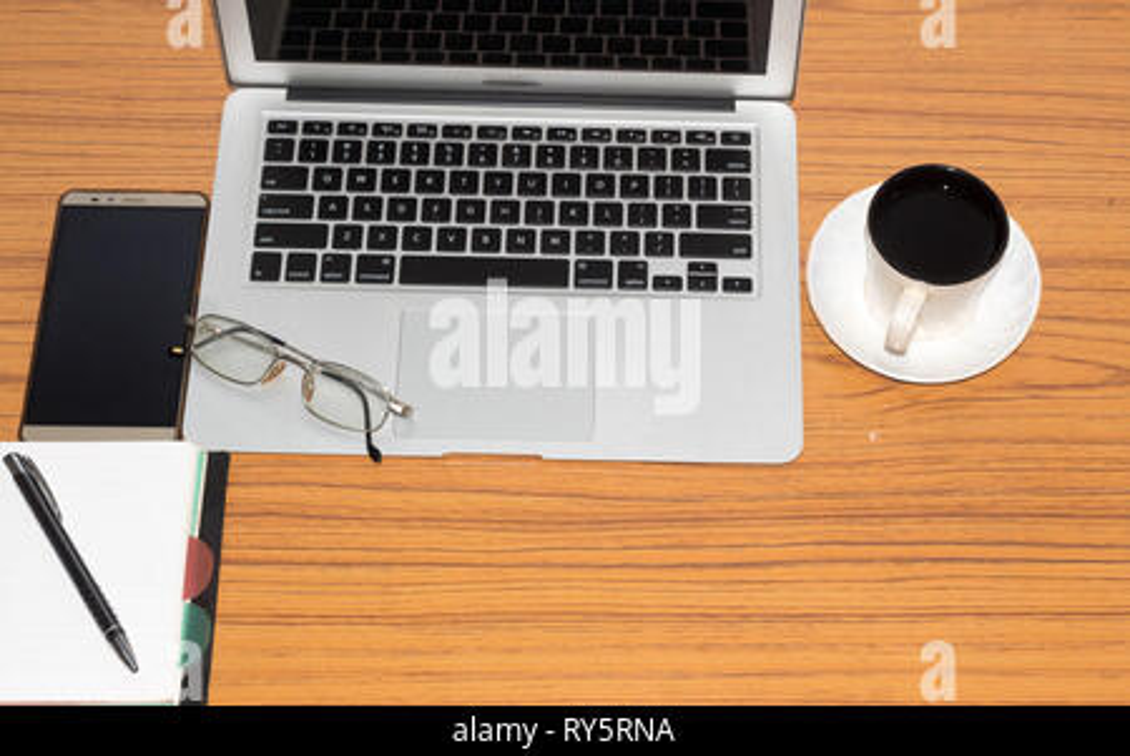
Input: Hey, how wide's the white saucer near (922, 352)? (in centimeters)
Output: 12.0
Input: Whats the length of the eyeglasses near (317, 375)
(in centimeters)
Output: 12.7
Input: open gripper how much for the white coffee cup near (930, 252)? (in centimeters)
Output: 6.9
